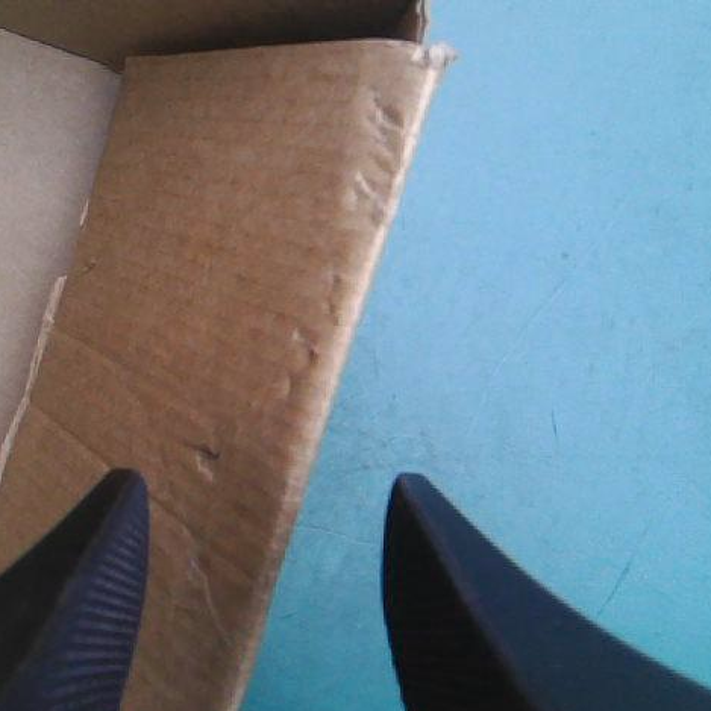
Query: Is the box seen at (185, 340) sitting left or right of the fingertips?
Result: Left.
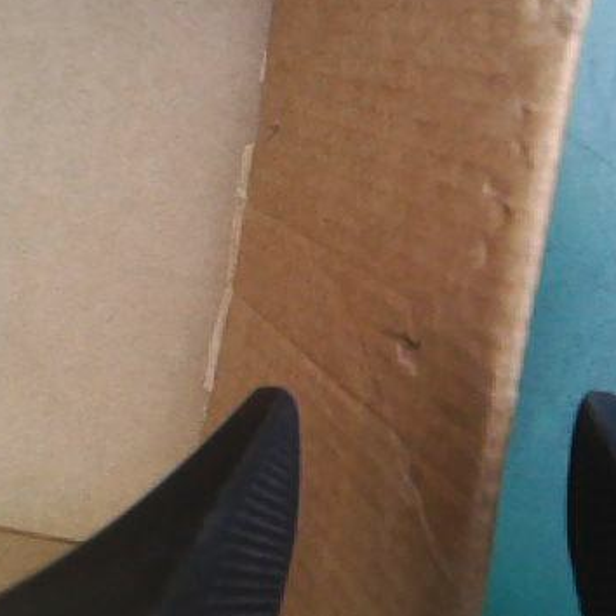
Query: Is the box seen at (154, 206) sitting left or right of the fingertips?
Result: Left.
